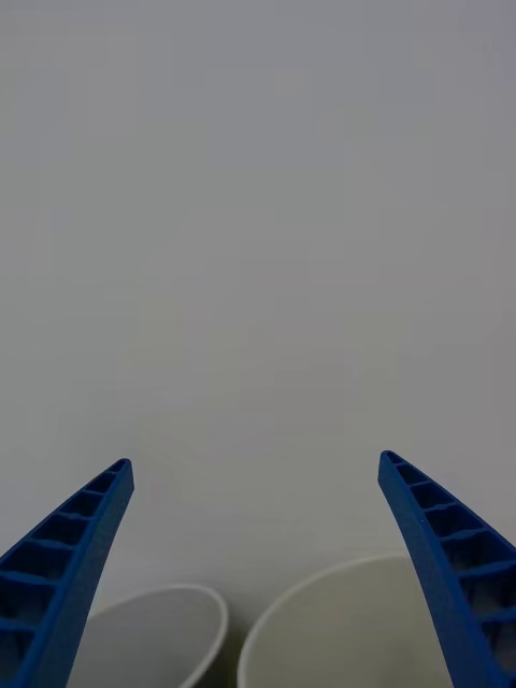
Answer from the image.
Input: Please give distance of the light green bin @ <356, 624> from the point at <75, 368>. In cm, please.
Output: My estimate is 37.5 centimetres.
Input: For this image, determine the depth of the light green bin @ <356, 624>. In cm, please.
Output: Estimated at 35.6 centimetres.
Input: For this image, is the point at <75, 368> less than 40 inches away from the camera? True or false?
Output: True
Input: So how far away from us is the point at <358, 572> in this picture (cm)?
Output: 37.2 centimetres from the camera.
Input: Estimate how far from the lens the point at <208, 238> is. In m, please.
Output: The depth is 0.415 metres.
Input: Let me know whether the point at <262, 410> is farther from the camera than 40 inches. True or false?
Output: False
